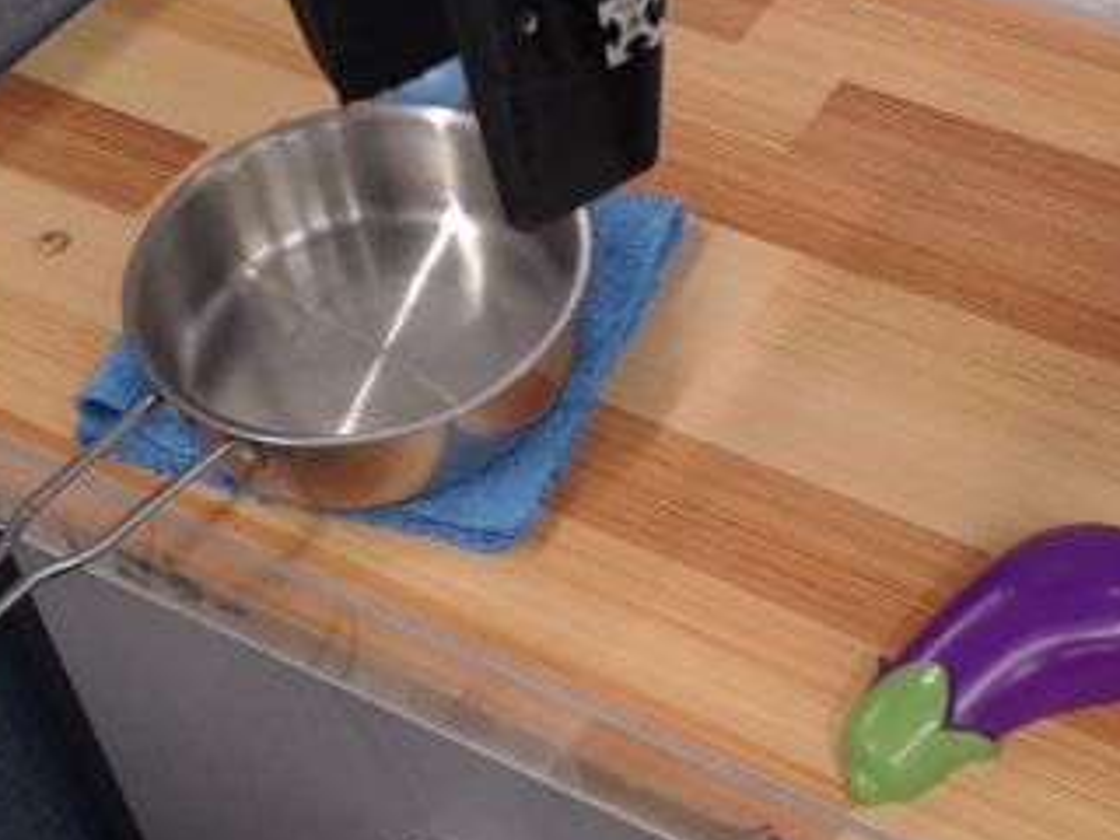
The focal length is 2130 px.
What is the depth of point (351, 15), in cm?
35.7
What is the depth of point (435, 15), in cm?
36.8
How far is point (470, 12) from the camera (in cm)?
29.8
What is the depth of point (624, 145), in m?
0.330
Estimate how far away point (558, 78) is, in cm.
30.3
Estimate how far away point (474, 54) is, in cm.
30.4
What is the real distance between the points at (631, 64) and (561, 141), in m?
0.016
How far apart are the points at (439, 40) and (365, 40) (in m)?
0.015
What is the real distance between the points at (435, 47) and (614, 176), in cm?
5.8
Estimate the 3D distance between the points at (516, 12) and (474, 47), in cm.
1.3
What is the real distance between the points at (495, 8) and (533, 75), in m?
0.012
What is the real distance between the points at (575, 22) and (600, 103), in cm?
2.9
